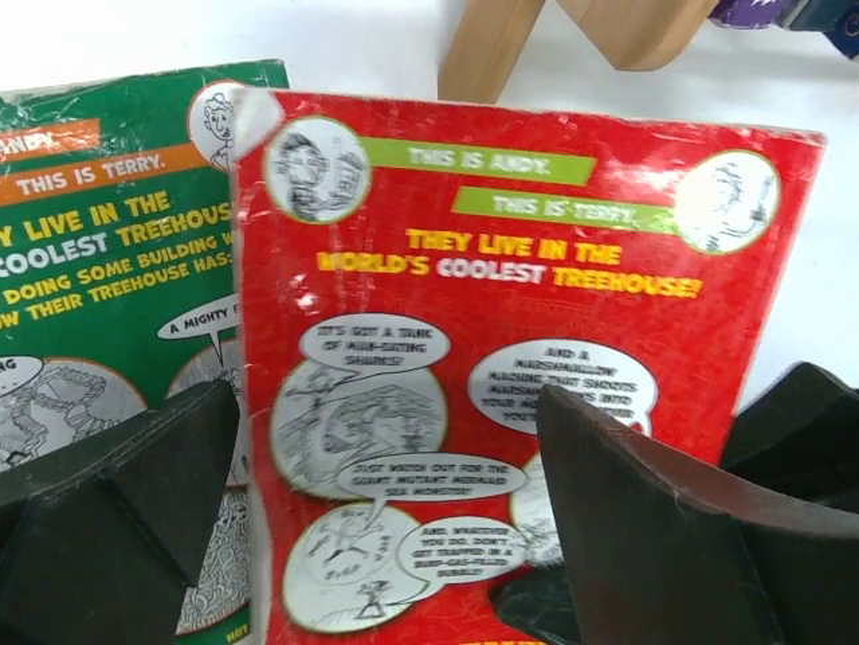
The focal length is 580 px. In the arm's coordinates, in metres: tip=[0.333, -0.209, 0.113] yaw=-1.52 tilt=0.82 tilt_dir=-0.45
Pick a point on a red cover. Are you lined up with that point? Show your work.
Red cover: pixel (491, 251)
Going straight down, the gripper lands at: (383, 393)
Offset right in the image ≈ 0.015 m
Offset up in the image ≈ 0.037 m
Image right, in the arm's axes = (cos(yaw), sin(yaw)) = (cos(-1.52), sin(-1.52)) = (0.051, -0.999)
Image up, in the arm's axes = (-sin(yaw), cos(yaw)) = (0.999, 0.051)
Move = offset right × image right + offset up × image up = 0.015 × (0.051, -0.999) + 0.037 × (0.999, 0.051) = (0.038, -0.013) m
New position = tip + move = (0.333, -0.209) + (0.038, -0.013) = (0.371, -0.222) m
Distance to move = √(0.038² + (-0.013)²) = 0.040 m
Lined up (within 0.02 m)? 0.040 ≥ 0.02, so no
